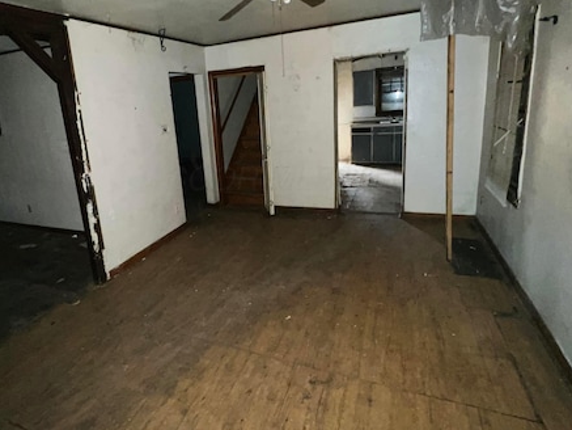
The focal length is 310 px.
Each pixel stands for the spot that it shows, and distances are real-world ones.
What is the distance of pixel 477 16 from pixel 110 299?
366 cm

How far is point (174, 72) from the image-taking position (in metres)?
3.67

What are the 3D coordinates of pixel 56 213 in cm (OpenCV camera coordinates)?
(-316, -5, 397)

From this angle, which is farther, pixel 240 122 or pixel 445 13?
pixel 240 122

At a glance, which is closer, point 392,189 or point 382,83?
point 392,189

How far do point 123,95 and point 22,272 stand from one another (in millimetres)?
2171

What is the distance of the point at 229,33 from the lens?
3.58 m

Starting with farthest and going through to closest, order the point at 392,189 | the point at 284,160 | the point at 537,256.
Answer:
1. the point at 392,189
2. the point at 284,160
3. the point at 537,256

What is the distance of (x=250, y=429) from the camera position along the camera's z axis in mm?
1679

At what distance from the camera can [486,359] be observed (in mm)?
2109

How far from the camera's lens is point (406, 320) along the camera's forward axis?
7.99 ft

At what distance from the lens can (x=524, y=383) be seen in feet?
6.45

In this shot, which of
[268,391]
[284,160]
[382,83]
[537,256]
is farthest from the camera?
[382,83]

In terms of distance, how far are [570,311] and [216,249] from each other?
110 inches

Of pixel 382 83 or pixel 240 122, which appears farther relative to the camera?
pixel 382 83

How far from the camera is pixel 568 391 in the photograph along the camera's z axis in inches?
75.9

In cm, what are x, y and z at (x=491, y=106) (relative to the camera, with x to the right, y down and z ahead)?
(207, -115, 338)

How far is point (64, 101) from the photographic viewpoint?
2385 millimetres

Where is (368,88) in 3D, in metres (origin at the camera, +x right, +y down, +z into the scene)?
(1.78, -2.89, 6.98)

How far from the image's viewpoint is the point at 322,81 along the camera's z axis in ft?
12.9

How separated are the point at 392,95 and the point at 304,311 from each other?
19.8ft

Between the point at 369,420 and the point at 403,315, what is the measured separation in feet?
2.99

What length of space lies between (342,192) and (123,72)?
371 cm
